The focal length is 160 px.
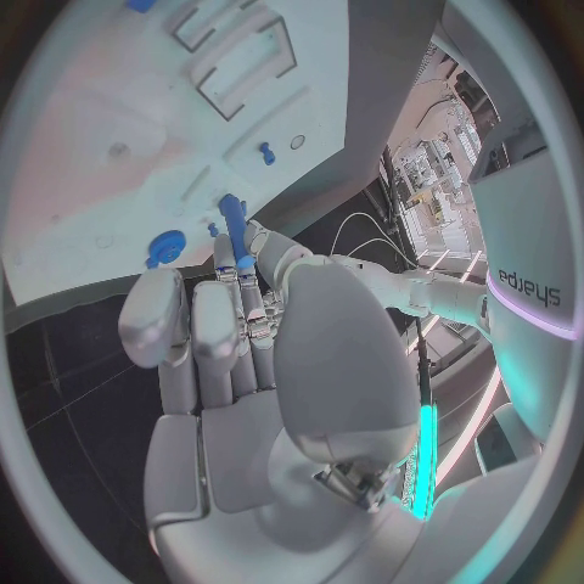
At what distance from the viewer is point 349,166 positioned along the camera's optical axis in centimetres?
34.5

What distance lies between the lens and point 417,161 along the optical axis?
213.6cm

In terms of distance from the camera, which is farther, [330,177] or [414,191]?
[414,191]

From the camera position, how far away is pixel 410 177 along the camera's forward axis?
2261mm

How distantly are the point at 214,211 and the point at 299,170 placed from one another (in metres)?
0.157

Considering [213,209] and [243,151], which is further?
[213,209]

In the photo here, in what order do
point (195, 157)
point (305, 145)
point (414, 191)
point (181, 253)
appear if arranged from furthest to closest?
1. point (414, 191)
2. point (181, 253)
3. point (305, 145)
4. point (195, 157)

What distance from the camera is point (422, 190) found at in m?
2.146

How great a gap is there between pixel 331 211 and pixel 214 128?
25.29 inches

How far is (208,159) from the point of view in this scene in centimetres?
14.3

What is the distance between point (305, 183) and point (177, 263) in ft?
1.013

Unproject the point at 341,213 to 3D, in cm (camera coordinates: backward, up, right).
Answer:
(-67.1, 27.5, 24.2)

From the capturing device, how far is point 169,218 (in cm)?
18.0

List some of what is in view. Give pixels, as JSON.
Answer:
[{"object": "board", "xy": [135, 159]}]

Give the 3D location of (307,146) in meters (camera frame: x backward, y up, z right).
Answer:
(-0.208, 0.173, 0.031)

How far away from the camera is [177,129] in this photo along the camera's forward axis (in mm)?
93

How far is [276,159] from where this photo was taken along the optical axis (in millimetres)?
202

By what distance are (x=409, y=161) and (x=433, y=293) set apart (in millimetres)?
3302
